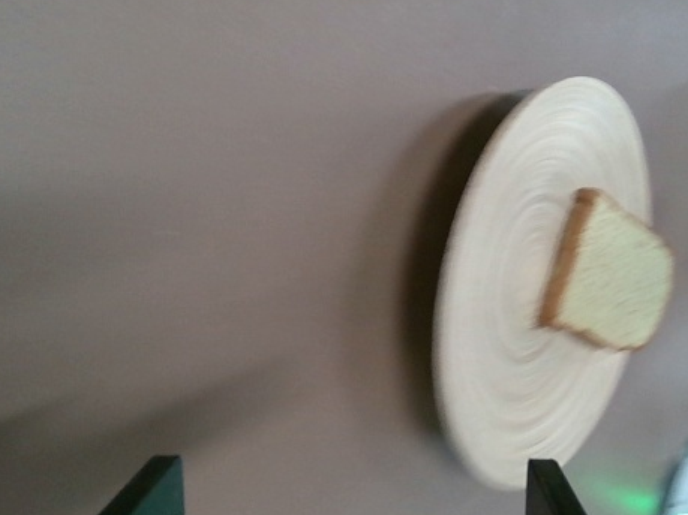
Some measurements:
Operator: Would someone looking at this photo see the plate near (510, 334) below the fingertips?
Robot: no
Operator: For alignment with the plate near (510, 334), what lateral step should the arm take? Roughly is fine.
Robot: 9 cm right
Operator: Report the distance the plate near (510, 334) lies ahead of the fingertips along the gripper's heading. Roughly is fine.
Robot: 25 cm
